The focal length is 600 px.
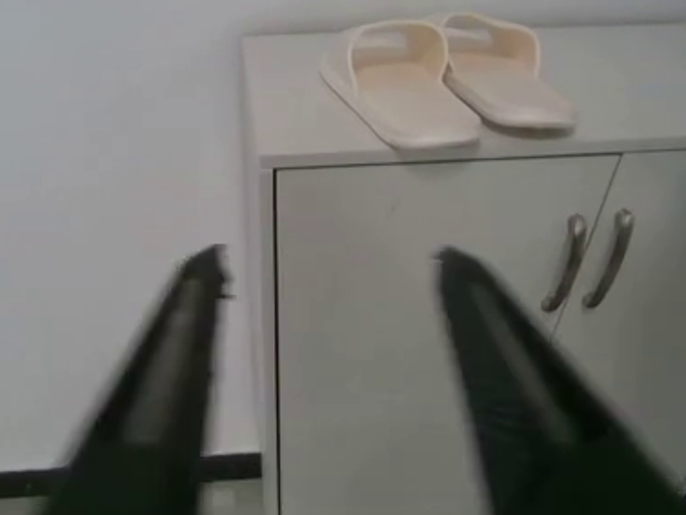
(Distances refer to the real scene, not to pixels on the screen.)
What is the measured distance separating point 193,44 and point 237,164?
0.12 meters

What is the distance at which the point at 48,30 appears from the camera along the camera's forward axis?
1.554ft

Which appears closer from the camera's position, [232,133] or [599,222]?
[599,222]

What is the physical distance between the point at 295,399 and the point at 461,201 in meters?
0.18

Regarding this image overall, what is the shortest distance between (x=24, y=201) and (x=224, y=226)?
0.19m

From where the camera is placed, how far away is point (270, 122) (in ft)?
1.13

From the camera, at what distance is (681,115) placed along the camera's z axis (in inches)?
15.65

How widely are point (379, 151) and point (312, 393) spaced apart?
0.19m

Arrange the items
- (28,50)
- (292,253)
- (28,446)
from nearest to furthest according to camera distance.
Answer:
(292,253)
(28,50)
(28,446)

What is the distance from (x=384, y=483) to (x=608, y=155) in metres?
0.33

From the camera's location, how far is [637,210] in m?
0.40

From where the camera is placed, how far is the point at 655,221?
0.40 metres

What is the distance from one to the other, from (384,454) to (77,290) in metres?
0.36

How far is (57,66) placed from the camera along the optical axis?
1.606 feet

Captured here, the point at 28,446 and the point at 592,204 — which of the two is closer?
the point at 592,204

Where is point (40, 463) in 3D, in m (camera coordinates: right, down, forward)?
(-0.396, 0.270, 0.733)

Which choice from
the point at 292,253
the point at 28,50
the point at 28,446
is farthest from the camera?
the point at 28,446

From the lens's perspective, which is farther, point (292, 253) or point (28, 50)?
point (28, 50)

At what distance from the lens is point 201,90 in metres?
0.53

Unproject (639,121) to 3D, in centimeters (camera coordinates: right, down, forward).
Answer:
(18.0, -8.3, 38.4)

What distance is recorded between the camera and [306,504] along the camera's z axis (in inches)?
20.66

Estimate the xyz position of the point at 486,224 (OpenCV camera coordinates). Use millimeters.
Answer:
(86, -20, 373)

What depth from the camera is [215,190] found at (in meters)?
0.58
